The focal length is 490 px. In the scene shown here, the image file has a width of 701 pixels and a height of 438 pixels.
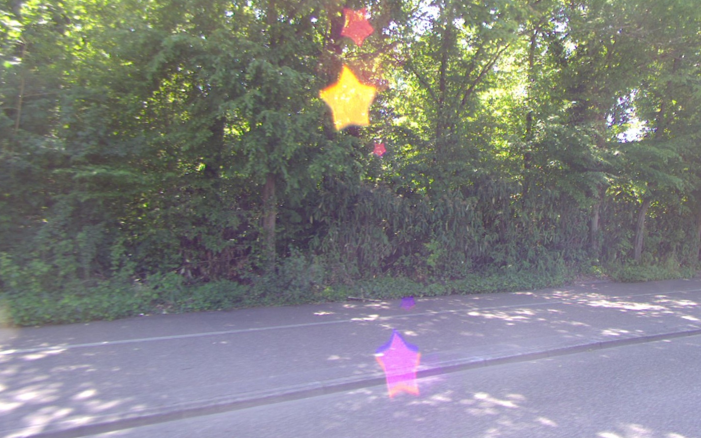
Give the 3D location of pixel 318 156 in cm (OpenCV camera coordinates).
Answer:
(-51, -102, 829)

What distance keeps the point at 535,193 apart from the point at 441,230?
4.04 metres

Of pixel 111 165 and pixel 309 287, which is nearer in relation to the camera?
pixel 111 165

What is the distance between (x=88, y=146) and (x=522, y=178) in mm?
10173

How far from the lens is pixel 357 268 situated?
1083cm

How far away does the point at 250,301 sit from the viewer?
8.59 meters

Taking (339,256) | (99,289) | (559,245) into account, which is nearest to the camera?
(99,289)

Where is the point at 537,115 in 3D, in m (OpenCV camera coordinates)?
(5.13, -2.73, 12.89)

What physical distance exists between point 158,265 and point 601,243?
12.9 m

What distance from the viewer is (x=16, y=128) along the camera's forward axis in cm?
892

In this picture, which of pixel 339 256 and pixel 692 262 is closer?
pixel 339 256

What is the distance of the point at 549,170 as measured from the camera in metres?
12.6

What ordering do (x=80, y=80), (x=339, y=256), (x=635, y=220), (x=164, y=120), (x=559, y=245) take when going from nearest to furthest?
(x=80, y=80) → (x=164, y=120) → (x=339, y=256) → (x=559, y=245) → (x=635, y=220)

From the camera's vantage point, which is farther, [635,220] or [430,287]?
[635,220]

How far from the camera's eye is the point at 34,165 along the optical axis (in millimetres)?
8925

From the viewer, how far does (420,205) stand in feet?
37.6

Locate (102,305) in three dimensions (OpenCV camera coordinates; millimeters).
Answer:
(-3725, 1261, 7700)

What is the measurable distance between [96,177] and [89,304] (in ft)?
9.10

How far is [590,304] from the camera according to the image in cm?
858

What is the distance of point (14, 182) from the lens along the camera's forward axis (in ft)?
29.1

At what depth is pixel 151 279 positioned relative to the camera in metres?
8.74

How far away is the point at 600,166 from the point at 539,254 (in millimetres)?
3825

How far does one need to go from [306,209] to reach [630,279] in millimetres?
8474
